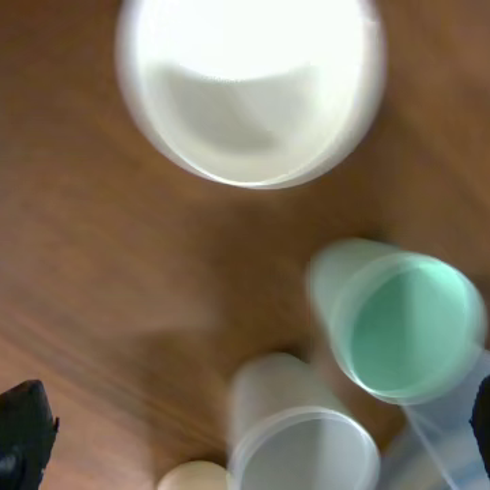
Left or right of the claw is the teal cup at (398, 305)? Reply in plain English. Answer: That's right.
In the wrist-mounted camera's picture, how far above or below the tool's aim does the white cup at (301, 447) appear? Reply in plain English. Answer: Go 148 mm down.
Lateral offset direction of the white cup at (301, 447) relative to the TCP: left or right? Reply in plain English. Answer: Right, no doubt.
